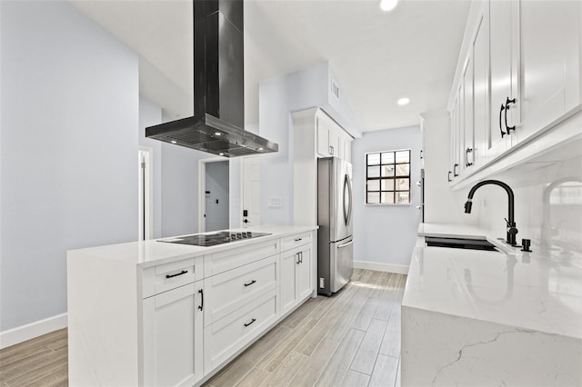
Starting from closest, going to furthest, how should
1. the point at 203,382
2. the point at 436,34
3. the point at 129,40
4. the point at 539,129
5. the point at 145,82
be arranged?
the point at 539,129, the point at 203,382, the point at 436,34, the point at 129,40, the point at 145,82

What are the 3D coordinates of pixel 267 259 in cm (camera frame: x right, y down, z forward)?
(-21, 60, 236)

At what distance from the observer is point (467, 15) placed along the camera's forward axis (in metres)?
2.17

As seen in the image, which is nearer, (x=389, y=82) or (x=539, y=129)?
(x=539, y=129)

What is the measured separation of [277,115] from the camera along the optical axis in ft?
11.7

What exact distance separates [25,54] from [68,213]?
1.43 meters

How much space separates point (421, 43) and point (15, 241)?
4087 millimetres

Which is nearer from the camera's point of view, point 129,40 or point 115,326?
point 115,326

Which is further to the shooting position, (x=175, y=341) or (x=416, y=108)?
(x=416, y=108)

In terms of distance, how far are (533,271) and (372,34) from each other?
92.9 inches

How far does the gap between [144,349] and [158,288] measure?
298mm

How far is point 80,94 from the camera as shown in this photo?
2615 mm

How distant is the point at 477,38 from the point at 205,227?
18.1 ft

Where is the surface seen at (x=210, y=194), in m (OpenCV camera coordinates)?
(-1.92, 0.03, 6.16)

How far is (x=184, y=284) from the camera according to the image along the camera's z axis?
1531 mm

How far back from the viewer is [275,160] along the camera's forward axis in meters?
3.61

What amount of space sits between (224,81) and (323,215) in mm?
2033

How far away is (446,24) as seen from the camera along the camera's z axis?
2.28 m

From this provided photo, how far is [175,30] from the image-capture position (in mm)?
2701

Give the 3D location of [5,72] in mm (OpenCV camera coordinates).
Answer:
(-2357, -1000, 2133)

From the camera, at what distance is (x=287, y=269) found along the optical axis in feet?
8.86

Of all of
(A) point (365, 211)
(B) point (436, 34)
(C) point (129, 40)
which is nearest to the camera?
(B) point (436, 34)

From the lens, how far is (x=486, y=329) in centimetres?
58
